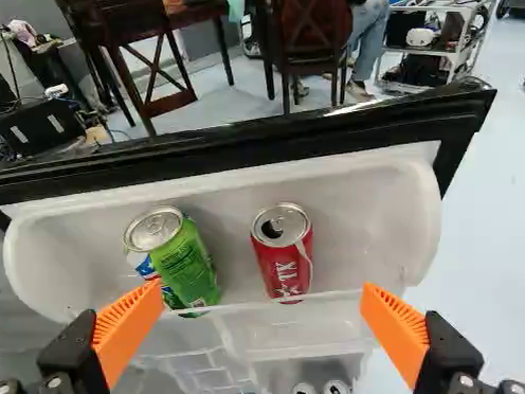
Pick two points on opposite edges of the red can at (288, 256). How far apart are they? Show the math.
Physical span ≈ 9.3 cm
Edge pixels: (273, 207), (301, 295)
Span in pixels = √((301 - 273)² + (295 - 207)²) = 92 px
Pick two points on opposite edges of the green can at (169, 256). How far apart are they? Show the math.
Physical span ≈ 10.1 cm
Edge pixels: (151, 213), (192, 307)
Span in pixels = √((192 - 151)² + (307 - 213)²) = 103 px
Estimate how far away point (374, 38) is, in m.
1.701
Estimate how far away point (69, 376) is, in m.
0.099
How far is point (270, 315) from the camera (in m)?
0.352
